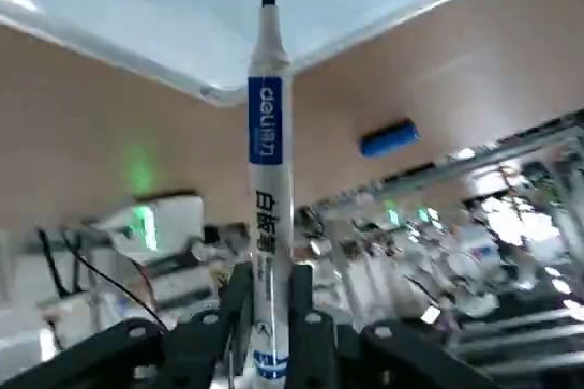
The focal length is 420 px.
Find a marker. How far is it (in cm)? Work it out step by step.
Position in the image: (269, 106)
Edges: (252, 192), (291, 192)
Size in the image = 291 - 252 = 39 px
True size ~ 1.3 cm
Distance = focal length * true size / size in the image = 420 * 1.3 / 39 = 14.0 cm
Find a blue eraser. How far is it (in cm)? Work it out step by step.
Position in the image: (386, 139)
Edges: (360, 150), (416, 129)
Size in the image = sqrt((416 - 360)**2 + (150 - 129)**2) = 60 px
True size ~ 11.2 cm
Distance = focal length * true size / size in the image = 420 * 11.2 / 60 = 78.4 cm
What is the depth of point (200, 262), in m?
0.789
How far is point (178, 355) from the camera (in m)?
0.088
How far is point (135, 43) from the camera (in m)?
0.313
